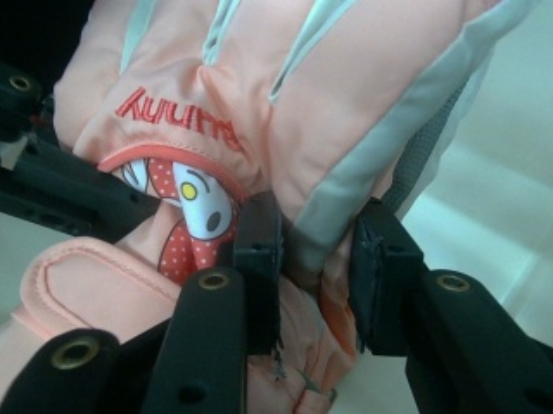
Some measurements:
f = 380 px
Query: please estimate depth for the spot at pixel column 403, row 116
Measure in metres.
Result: about 0.074 m
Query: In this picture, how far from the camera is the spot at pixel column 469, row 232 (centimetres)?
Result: about 23.8 cm
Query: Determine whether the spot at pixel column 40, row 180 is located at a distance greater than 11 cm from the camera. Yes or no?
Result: no
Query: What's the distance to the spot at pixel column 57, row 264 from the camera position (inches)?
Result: about 3.6 in
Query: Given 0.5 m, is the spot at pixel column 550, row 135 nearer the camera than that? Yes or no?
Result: yes
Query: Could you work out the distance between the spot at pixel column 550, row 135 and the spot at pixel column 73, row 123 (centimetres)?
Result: about 24.0 cm
